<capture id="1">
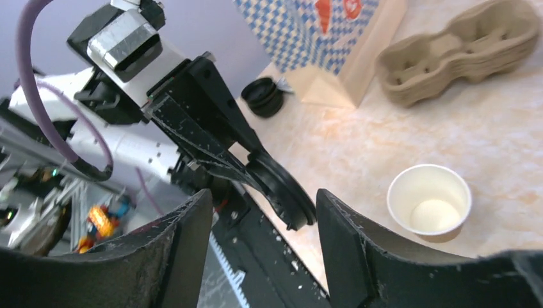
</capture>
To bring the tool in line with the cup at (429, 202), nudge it right.
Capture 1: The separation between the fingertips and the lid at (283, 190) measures 8.5 cm.
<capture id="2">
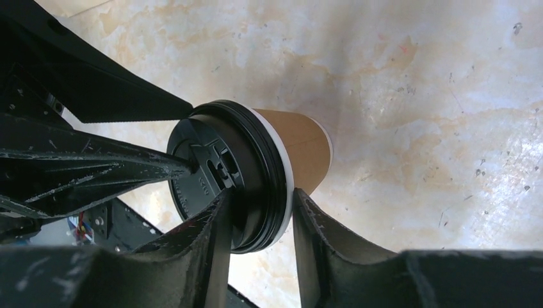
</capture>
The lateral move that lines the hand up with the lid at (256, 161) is 0.3 cm to the left.
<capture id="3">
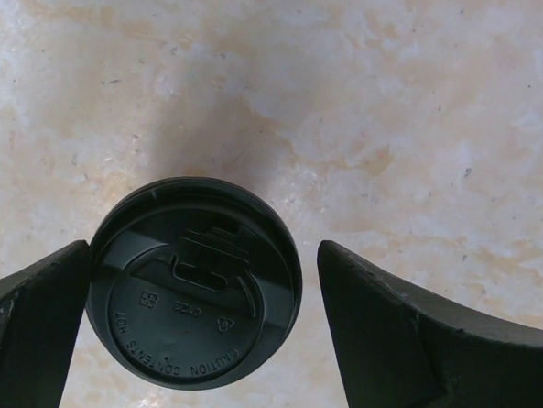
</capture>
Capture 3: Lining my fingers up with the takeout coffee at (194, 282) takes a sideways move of 0.4 cm to the left.
